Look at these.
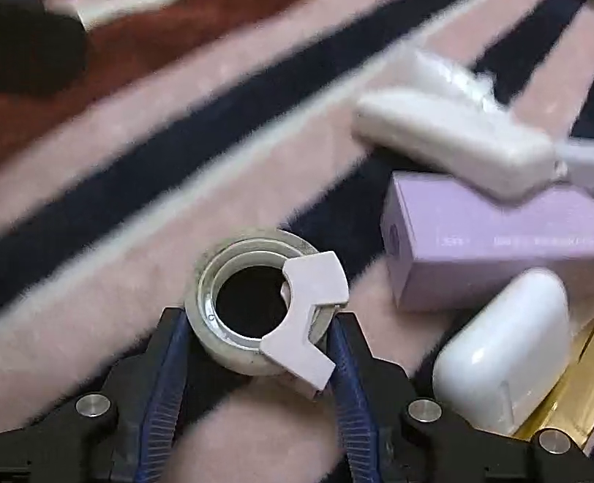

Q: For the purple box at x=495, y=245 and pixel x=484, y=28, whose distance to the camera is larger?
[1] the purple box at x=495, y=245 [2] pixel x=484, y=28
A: [2]
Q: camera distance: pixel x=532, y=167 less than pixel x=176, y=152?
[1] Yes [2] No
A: [1]
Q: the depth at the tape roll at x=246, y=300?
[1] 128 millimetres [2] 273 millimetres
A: [1]
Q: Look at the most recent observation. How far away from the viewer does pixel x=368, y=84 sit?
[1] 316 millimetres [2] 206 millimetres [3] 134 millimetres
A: [2]
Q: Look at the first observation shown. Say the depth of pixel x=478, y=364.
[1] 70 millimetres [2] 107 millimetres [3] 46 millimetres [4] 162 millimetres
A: [2]
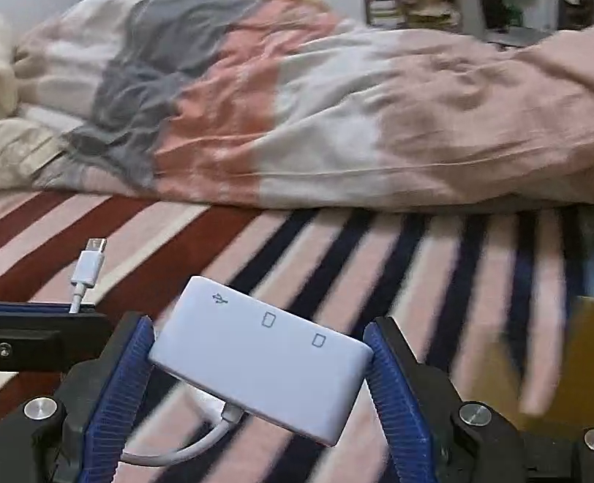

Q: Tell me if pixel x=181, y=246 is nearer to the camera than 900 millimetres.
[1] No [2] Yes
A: [2]
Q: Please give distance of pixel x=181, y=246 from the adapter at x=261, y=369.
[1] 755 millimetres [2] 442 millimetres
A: [2]
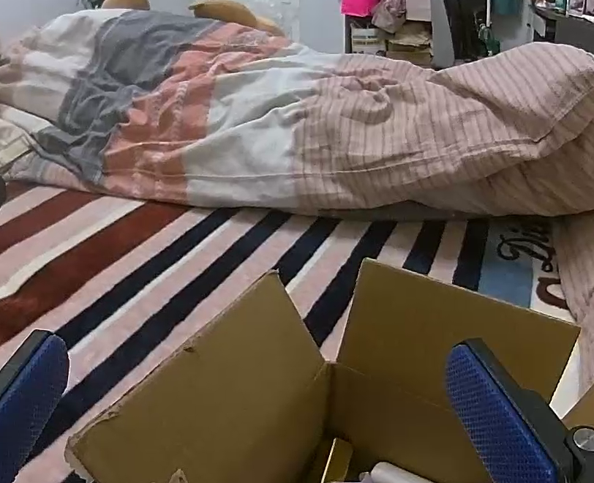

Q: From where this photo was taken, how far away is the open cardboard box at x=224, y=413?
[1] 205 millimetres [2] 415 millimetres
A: [1]
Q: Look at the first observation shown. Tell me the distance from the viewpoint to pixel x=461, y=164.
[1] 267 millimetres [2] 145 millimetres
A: [2]
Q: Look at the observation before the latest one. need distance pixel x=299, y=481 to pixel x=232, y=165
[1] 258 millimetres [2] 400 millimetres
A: [2]
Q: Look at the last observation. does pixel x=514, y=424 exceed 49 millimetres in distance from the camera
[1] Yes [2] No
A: [1]
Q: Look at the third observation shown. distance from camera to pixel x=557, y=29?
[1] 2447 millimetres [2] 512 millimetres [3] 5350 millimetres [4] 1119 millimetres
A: [4]
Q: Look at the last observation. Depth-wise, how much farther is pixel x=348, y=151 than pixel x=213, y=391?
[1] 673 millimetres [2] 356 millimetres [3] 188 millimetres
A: [2]
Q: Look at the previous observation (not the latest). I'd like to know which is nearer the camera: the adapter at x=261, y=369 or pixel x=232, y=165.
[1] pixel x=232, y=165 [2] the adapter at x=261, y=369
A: [2]
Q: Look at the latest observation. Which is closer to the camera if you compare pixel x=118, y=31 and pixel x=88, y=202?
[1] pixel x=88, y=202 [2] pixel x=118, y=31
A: [1]
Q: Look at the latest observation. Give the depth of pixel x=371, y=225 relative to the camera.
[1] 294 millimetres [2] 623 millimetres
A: [2]
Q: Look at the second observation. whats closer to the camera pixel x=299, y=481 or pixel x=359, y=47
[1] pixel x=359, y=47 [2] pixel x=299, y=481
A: [2]
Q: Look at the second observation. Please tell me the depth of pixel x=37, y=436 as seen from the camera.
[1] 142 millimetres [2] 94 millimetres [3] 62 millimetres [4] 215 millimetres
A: [3]
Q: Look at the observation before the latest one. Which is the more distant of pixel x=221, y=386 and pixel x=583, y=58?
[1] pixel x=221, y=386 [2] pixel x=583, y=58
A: [2]
